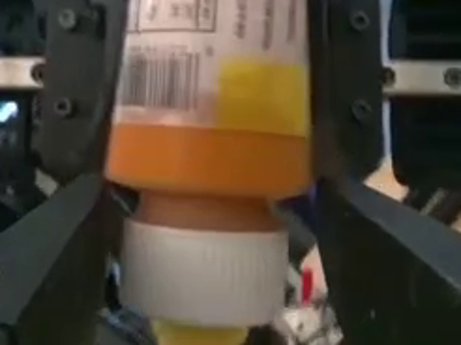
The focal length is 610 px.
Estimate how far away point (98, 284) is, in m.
0.091
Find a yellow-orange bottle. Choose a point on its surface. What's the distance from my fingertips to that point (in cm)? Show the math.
Where the fingertips would meet: pixel (226, 206), depth ≈ 10.9 cm
Yellow-orange bottle: pixel (212, 111), depth ≈ 10.0 cm
Ahead = object depth - fingertip depth = 10.0 - 10.9 = -0.9 cm
Right of the fingertips ≈ -0.3 cm
Down from the fingertips ≈ -1.7 cm
Total distance = sqrt(ahead^2 + right^2 + down^2) = sqrt((-0.9)^2 + (-0.3)^2 + (-1.7)^2) = 1.9 cm
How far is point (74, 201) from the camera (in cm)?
9.1
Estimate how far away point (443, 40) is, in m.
0.187
